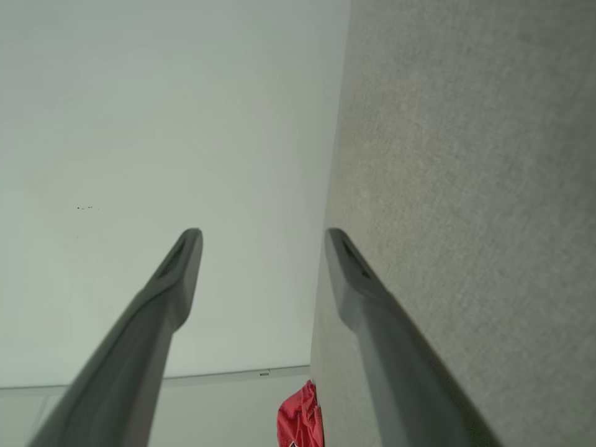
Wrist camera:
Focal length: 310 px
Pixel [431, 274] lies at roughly 20.3 centimetres from the camera.
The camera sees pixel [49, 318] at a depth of 80.5 centimetres.
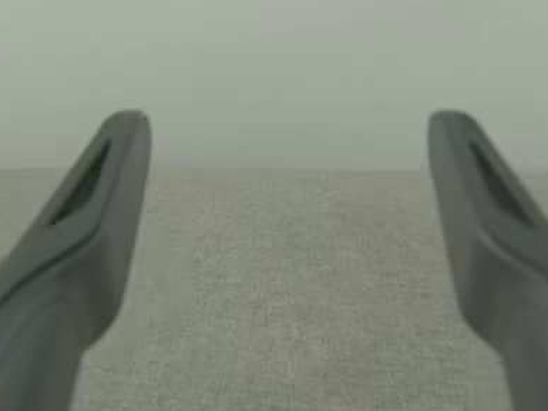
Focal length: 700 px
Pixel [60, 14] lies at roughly 65.4 centimetres from the camera.
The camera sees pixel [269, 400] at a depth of 31.2 centimetres.
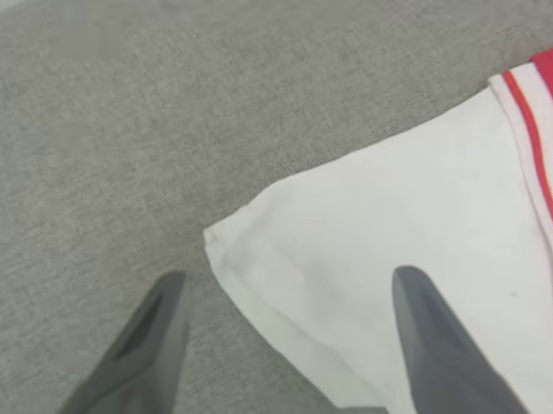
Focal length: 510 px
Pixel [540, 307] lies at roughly 17.4 centimetres from the camera.
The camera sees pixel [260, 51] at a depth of 21.5 centimetres.
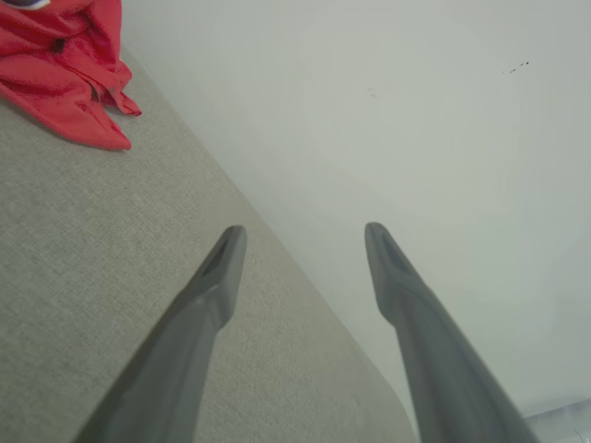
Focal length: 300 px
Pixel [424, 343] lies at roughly 6.5 centimetres from the camera.
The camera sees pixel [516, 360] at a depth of 87.9 centimetres.
